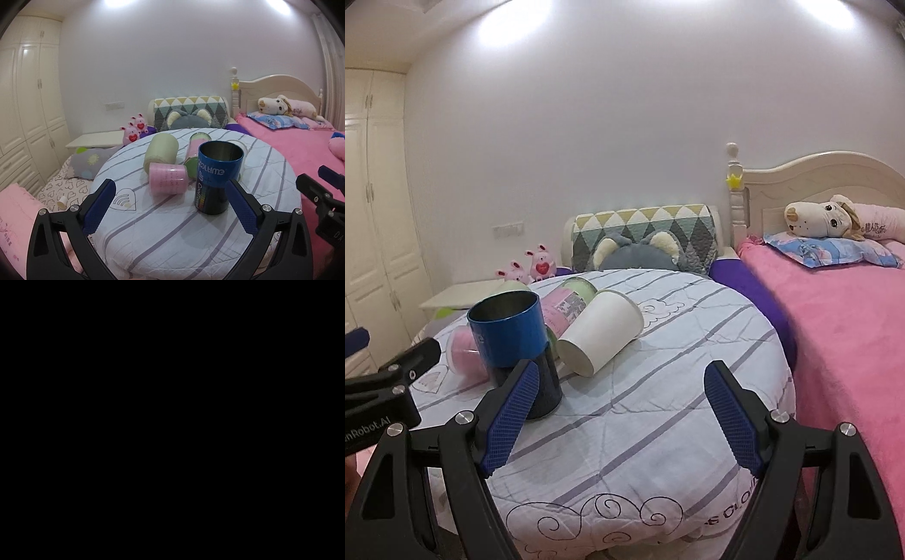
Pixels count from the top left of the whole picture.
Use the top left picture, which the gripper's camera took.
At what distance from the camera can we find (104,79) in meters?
1.250

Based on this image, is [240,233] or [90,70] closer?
[240,233]

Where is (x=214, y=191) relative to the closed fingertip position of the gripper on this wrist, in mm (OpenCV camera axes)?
(61, 33, 33)

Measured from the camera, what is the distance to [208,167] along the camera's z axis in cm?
15.8

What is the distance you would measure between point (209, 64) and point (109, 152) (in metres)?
1.215

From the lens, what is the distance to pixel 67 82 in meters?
1.277

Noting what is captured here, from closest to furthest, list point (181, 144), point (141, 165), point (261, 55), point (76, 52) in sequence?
point (141, 165), point (181, 144), point (261, 55), point (76, 52)

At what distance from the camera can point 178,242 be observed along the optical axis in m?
0.146

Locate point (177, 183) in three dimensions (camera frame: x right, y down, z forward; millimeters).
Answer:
(13, 72, 219)

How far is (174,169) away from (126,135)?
0.614 m

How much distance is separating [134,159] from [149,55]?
46.06 inches

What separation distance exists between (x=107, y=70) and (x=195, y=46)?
95.8 cm

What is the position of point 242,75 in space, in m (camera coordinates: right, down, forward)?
(0.746, -0.673, 1.083)

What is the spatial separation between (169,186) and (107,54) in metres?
1.542

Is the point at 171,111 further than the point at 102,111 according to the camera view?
No

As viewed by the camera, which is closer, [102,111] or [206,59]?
[206,59]

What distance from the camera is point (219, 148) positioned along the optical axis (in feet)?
0.651

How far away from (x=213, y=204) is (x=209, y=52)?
4.343 feet

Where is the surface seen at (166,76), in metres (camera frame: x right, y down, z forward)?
(-0.032, -0.634, 1.194)

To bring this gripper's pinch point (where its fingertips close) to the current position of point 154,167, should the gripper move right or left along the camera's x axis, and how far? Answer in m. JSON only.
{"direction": "left", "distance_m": 0.026}

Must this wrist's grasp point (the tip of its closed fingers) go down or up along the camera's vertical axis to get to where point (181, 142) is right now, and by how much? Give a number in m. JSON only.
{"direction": "up", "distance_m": 0.032}

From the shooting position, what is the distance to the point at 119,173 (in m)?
0.318

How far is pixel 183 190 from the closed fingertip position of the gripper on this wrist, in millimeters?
107

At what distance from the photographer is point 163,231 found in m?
0.167

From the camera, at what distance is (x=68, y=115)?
4.870 feet

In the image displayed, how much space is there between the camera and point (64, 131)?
150.8 cm

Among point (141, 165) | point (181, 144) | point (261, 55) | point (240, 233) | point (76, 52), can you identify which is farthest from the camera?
point (76, 52)
